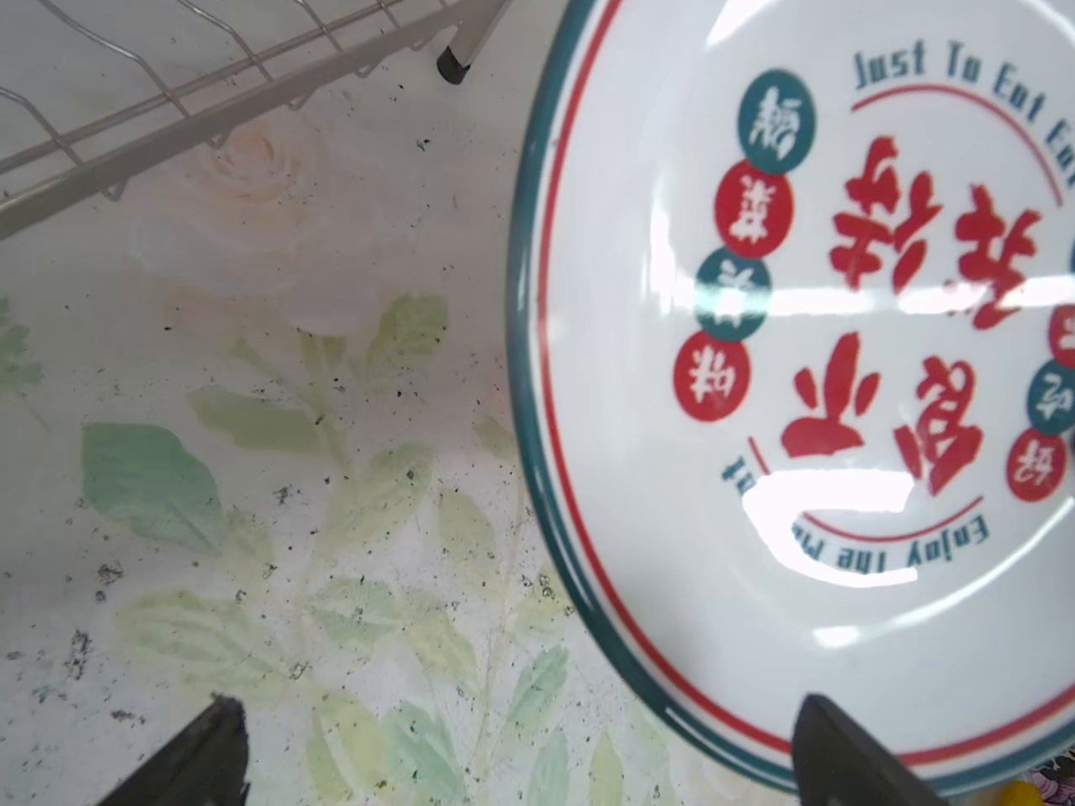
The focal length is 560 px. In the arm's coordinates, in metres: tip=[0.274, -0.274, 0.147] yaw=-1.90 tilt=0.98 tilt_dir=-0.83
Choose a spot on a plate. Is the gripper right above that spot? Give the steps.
Plate: pixel (920, 182)
Where the gripper would land: (293, 685)
Gap right in the image ≈ 0.064 m
Gap up in the image ≈ 0.100 m
Image right, in the arm's axes = (cos(yaw), sin(yaw)) = (cos(-1.90), sin(-1.90)) = (-0.323, -0.946)
Image up, in the arm's axes = (-sin(yaw), cos(yaw)) = (0.946, -0.323)
Move = gap right * image right + gap up * image up = 0.064 * (-0.323, -0.946) + 0.100 * (0.946, -0.323) = (0.074, -0.093) m
Target = tip + move = (0.274, -0.274) + (0.074, -0.093) = (0.348, -0.367) m
Length of the move = sqrt(0.074^2 + (-0.093)^2) = 0.119 m
Lined up (within 0.02 m)? 0.119 >= 0.02, so no
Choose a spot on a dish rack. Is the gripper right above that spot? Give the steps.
Dish rack: pixel (306, 4)
Where the gripper would land: (293, 685)
Gap right in the image ≈ -0.033 m, ignoring height (the point only appears right of the landing spot because of the viewpoint)
Gap up in the image ≈ 0.273 m
Image right, in the arm's axes = (cos(yaw), sin(yaw)) = (cos(-1.90), sin(-1.90)) = (-0.323, -0.946)
Image up, in the arm's axes = (-sin(yaw), cos(yaw)) = (0.946, -0.323)
Move = gap right * image right + gap up * image up = -0.033 * (-0.323, -0.946) + 0.273 * (0.946, -0.323) = (0.269, -0.057) m
Target = tip + move = (0.274, -0.274) + (0.269, -0.057) = (0.543, -0.331) m
Length of the move = sqrt(0.269^2 + (-0.057)^2) = 0.275 m
Lined up (within 0.02 m)? 0.275 >= 0.02, so no
